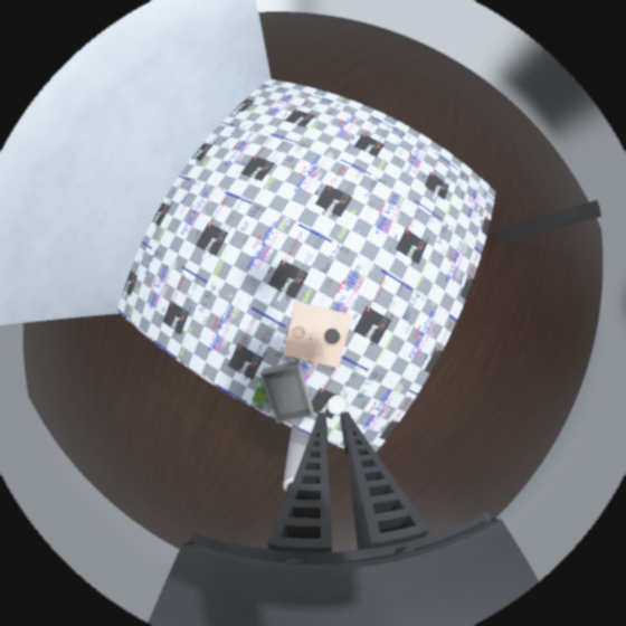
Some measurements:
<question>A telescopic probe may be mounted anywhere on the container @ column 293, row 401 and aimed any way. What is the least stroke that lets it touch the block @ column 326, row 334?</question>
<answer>1.2 cm</answer>
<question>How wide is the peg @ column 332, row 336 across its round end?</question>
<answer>3.4 cm</answer>
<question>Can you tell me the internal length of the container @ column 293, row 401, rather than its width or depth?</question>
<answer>12.3 cm</answer>
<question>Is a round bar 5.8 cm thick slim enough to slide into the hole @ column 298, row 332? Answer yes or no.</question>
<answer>no</answer>
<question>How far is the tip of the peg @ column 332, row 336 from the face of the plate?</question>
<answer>1.1 cm</answer>
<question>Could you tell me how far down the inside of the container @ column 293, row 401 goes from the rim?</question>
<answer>3.4 cm</answer>
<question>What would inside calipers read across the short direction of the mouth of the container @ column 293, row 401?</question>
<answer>8.0 cm</answer>
